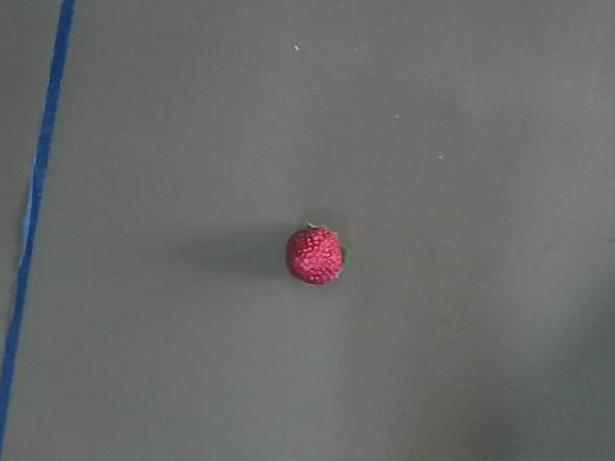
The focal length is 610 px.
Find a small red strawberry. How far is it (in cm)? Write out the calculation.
Pixel: (313, 248)
Opposite edges: (286, 255), (343, 255)
Span in pixels = 343 - 286 = 57 px
True span: about 3.1 cm
Depth = focal length * true span / span in pixels = 610 * 3.1 / 57 = 33.2 cm
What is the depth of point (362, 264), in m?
0.344
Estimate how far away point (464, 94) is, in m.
0.325
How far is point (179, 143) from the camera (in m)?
0.363
